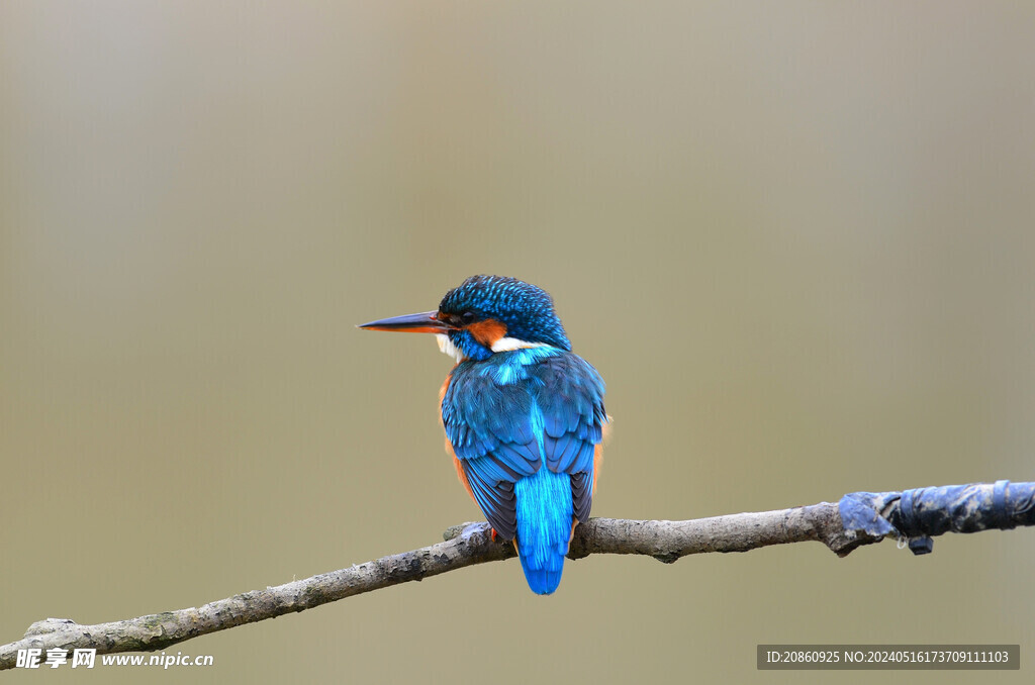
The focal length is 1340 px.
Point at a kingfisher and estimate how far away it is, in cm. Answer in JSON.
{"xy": [518, 415], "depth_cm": 51.7}
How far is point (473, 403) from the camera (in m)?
0.533
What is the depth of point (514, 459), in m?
0.501
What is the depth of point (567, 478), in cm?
49.4
